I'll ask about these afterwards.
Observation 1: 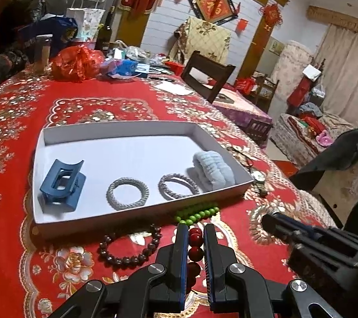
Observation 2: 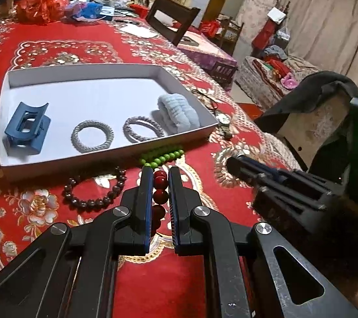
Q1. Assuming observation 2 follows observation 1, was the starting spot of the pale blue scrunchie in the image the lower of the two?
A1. Yes

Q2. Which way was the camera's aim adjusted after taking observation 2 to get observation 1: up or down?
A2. Up

